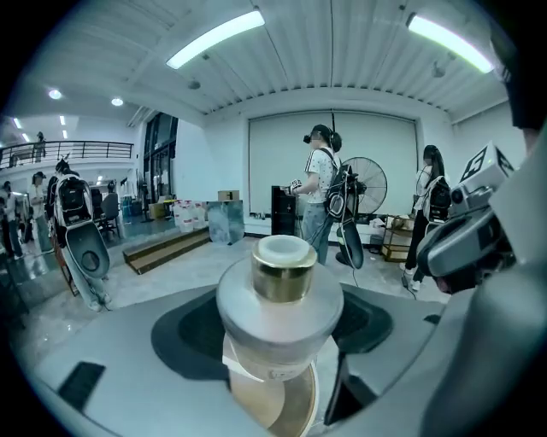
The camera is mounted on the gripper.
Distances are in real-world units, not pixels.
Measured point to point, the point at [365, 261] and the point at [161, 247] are 3.3 metres apart.
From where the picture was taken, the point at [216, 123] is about 2.5 metres away.
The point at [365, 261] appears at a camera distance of 1.7 metres.
